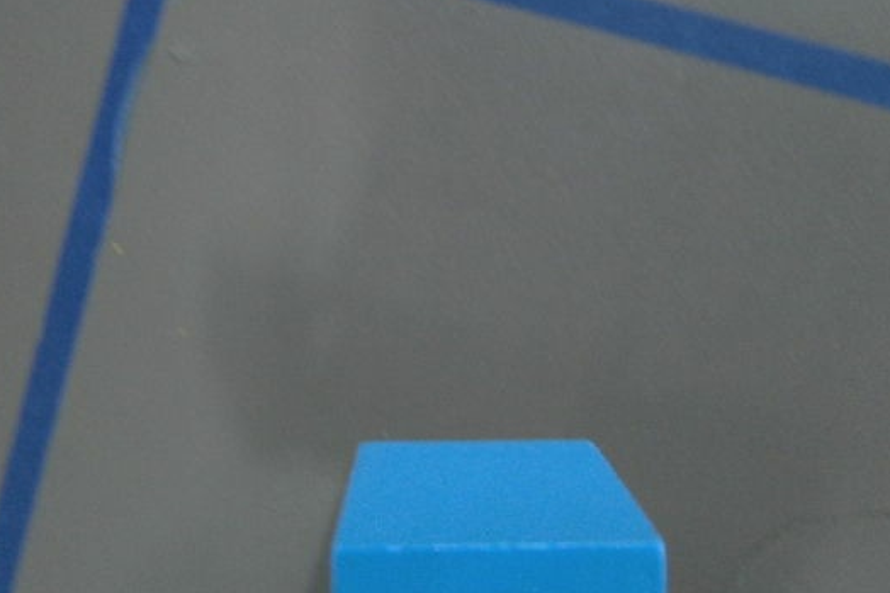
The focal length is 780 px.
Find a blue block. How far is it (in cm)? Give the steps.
Position in the image: (467, 539)
Opposite edges: (335, 538), (659, 538)
Size in pixels = 659 - 335 = 324 px
Real size: about 4.7 cm
Distance from the camera = focal length * real size / size in pixels = 780 * 4.7 / 324 = 11.3 cm
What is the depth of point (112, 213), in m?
0.205
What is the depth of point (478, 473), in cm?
13.9
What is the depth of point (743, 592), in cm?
19.1
